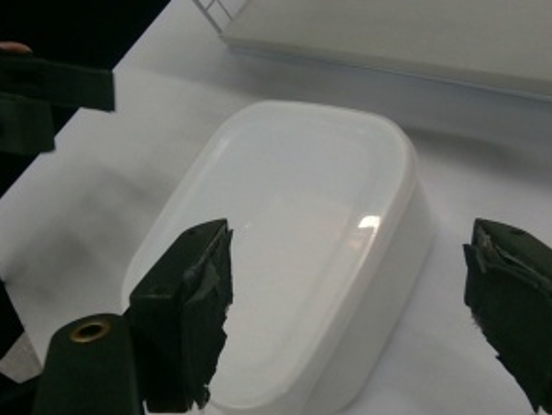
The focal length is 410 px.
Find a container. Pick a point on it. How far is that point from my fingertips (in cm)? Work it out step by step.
Where the fingertips would meet: pixel (347, 248), depth ~ 11.2 cm
Container: pixel (303, 171), depth ~ 16.8 cm
Forward = object depth - fingertip depth = 16.8 - 11.2 = 5.6 cm
Right of the fingertips ~ -1.4 cm
Down from the fingertips ~ -2.8 cm
Distance = sqrt(forward**2 + right**2 + down**2) = sqrt(5.6**2 + (-1.4)**2 + (-2.8)**2) = 6.4 cm
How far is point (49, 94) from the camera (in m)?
0.23
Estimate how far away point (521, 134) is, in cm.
20.2
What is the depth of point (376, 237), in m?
0.14
